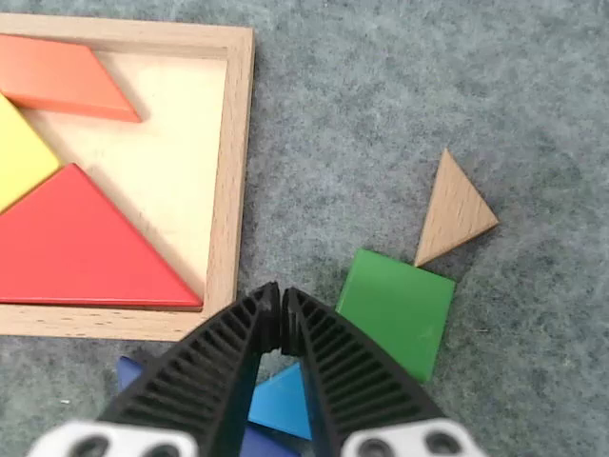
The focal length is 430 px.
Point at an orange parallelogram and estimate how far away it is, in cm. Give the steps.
Position in the image: (62, 80)
Edge pixels: (65, 112), (75, 44)
Size in the image = √((75 − 65)² + (112 − 44)²) = 69 px
True size ≈ 2.7 cm
Distance = focal length × true size / size in the image = 430 × 2.7 / 69 = 16.8 cm
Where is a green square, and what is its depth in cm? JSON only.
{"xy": [395, 308], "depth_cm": 14.6}
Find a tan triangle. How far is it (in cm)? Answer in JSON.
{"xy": [454, 210], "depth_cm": 16.1}
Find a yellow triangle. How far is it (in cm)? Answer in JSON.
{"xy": [19, 157], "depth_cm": 15.4}
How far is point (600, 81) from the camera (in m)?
0.181
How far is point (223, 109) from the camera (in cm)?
16.7
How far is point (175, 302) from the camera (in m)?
0.145
